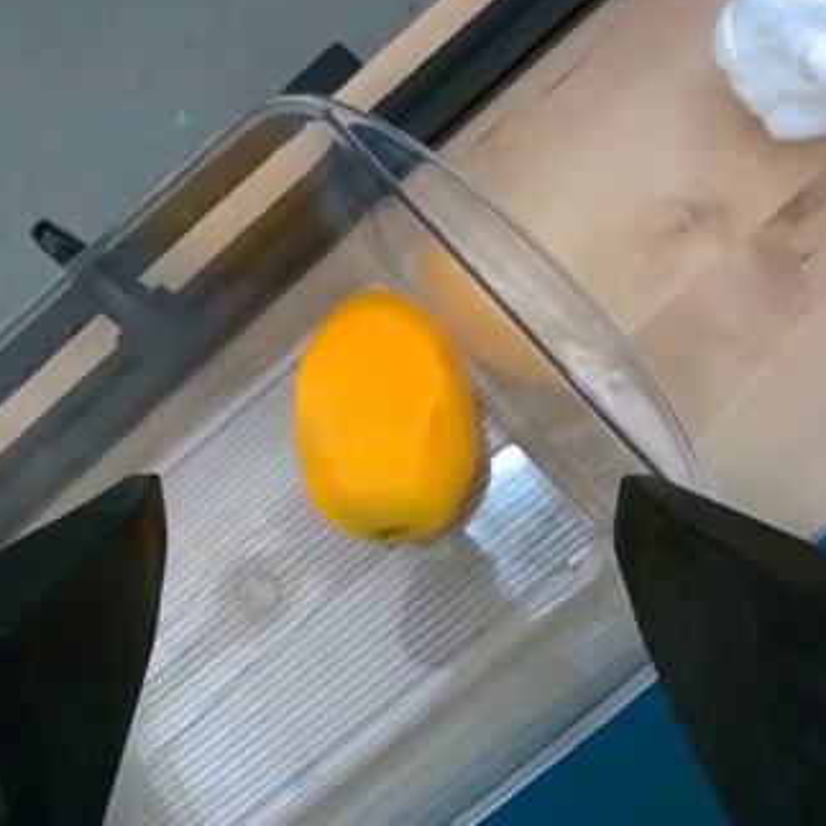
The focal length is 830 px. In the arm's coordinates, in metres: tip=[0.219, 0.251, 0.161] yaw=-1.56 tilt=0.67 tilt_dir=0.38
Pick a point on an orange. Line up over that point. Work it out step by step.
Orange: pixel (389, 418)
Where the gripper would land: (492, 567)
Error right in the picture ≈ -0.021 m
Error up in the picture ≈ 0.038 m
Picture right, in the arm's axes = (cos(yaw), sin(yaw)) = (cos(-1.56), sin(-1.56)) = (0.011, -1.000)
Picture up, in the arm's axes = (-sin(yaw), cos(yaw)) = (1.000, 0.011)
Move = error right × picture right + error up × picture up = -0.021 × (0.011, -1.000) + 0.038 × (1.000, 0.011) = (0.038, 0.021) m
New position = tip + move = (0.219, 0.251) + (0.038, 0.021) = (0.257, 0.272) m
Distance to move = √(0.038² + 0.021²) = 0.043 m
Already lined up (within 0.02 m)? 0.043 ≥ 0.02, so no
